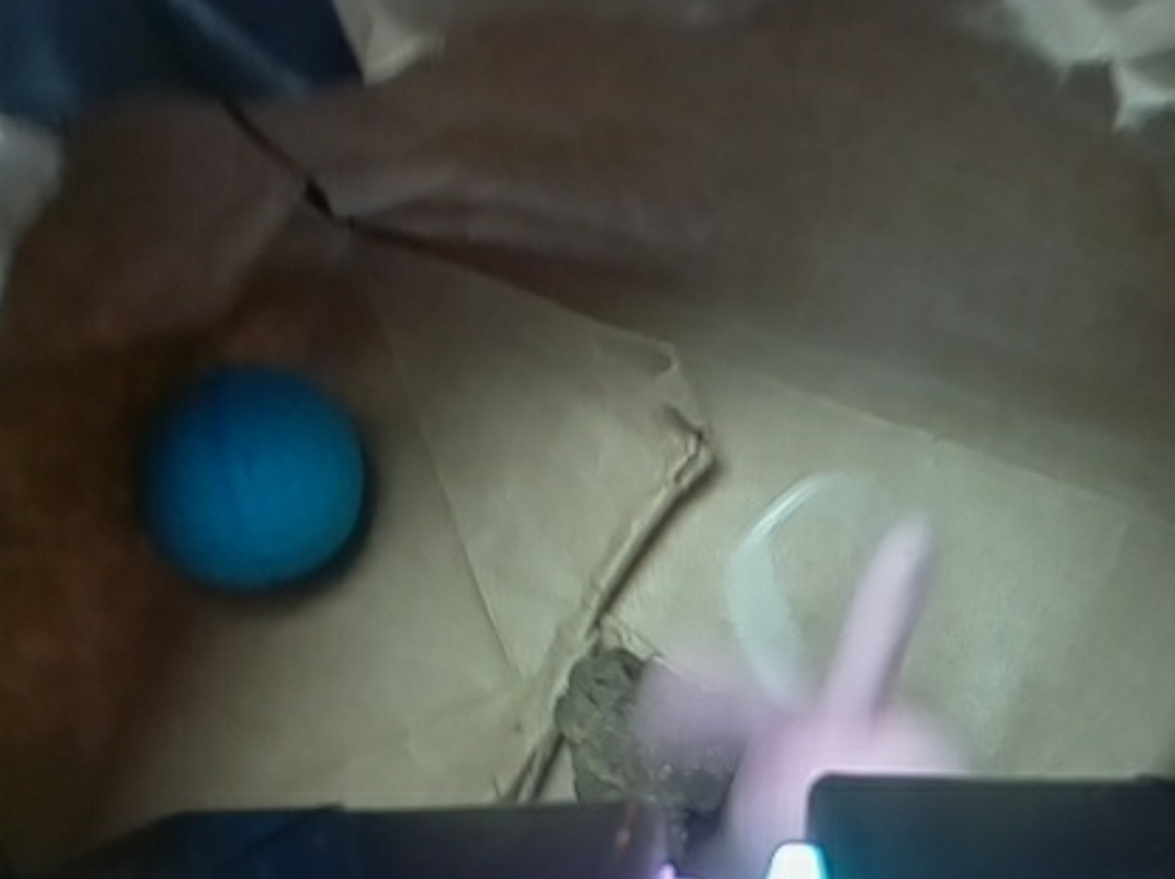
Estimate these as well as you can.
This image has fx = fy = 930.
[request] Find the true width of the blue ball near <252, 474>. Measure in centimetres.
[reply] That'd be about 3.9 centimetres.
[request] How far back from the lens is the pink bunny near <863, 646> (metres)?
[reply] About 0.173 metres from the camera.
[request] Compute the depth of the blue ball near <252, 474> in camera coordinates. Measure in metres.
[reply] Around 0.156 metres.
